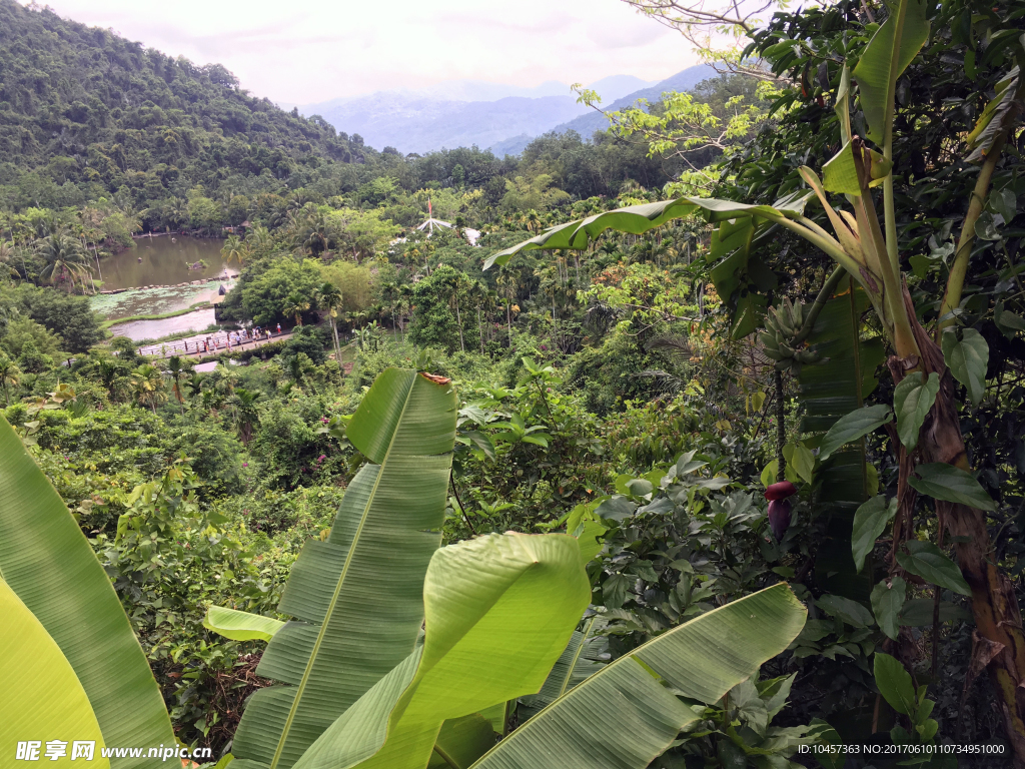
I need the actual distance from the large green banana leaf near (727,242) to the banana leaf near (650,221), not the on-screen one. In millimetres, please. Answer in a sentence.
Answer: The Euclidean distance from the large green banana leaf near (727,242) to the banana leaf near (650,221) measures 478 millimetres.
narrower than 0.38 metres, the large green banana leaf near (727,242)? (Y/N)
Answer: N
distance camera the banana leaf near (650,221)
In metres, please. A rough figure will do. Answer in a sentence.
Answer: From the lens, the banana leaf near (650,221) is about 2.20 metres away.
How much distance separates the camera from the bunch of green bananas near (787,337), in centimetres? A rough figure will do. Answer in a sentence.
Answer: The distance between the lens and the bunch of green bananas near (787,337) is 224 centimetres.
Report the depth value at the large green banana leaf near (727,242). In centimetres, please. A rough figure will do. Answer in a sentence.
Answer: In camera coordinates, the large green banana leaf near (727,242) has a depth of 250 centimetres.
